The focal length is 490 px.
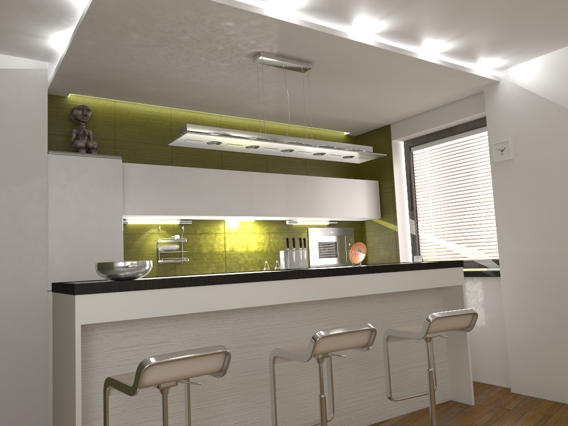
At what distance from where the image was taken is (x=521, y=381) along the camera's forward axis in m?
4.09

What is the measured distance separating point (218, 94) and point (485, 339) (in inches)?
128

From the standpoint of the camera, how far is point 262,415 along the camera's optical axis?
10.0 feet

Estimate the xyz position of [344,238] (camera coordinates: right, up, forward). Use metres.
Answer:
(0.70, -0.30, 5.68)

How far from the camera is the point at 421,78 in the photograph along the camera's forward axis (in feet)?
13.6

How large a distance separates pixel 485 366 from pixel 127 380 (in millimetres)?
3588

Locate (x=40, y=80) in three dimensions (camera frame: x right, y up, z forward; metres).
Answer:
(-1.79, 0.97, 3.62)

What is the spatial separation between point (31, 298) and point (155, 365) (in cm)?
200

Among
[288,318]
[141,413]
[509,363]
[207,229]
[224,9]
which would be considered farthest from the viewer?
[207,229]

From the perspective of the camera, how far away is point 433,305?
13.2 feet

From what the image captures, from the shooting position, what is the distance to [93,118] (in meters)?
4.26

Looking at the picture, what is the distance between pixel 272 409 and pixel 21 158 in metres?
2.46

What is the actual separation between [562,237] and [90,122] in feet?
13.1

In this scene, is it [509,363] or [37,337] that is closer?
[37,337]

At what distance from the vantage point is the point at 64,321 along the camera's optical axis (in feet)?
8.37

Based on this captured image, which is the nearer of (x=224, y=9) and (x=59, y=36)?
(x=224, y=9)

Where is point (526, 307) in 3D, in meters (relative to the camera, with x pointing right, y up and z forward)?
(2.00, -0.78, 4.07)

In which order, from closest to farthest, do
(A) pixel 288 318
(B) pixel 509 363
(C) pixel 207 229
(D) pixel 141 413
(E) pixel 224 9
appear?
(D) pixel 141 413 → (E) pixel 224 9 → (A) pixel 288 318 → (B) pixel 509 363 → (C) pixel 207 229

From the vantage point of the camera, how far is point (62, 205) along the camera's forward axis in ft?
11.9

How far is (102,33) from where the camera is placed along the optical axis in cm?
307

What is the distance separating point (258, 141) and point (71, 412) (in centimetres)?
188

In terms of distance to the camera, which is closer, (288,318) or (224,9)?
(224,9)

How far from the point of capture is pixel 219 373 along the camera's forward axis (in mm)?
2127
